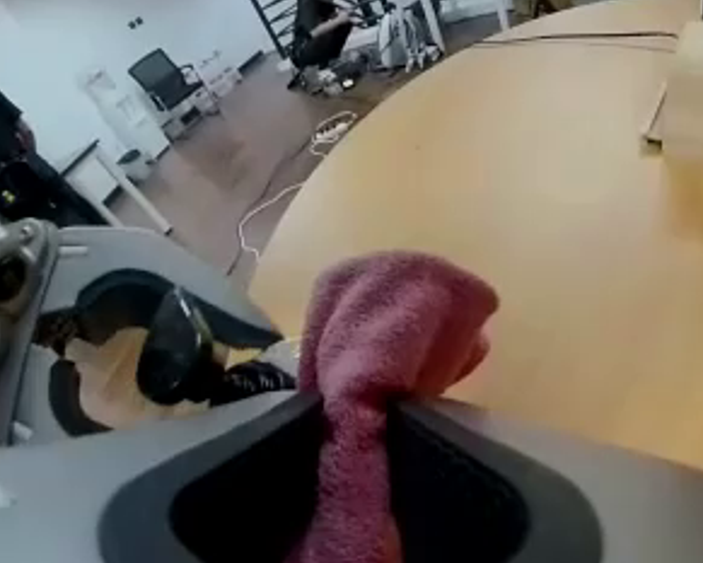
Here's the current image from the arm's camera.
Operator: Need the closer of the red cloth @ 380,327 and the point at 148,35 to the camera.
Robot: That's the red cloth @ 380,327.
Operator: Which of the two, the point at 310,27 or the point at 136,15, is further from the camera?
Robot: That would be the point at 136,15.
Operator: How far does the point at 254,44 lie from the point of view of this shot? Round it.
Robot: About 14 feet.
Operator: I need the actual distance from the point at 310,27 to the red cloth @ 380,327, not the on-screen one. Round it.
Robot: Approximately 10 feet.
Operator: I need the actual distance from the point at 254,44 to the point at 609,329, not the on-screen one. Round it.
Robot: Close to 17 feet.
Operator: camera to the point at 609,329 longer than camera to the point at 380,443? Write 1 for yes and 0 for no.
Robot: 1
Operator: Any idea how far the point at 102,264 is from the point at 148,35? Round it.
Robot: ~15 feet
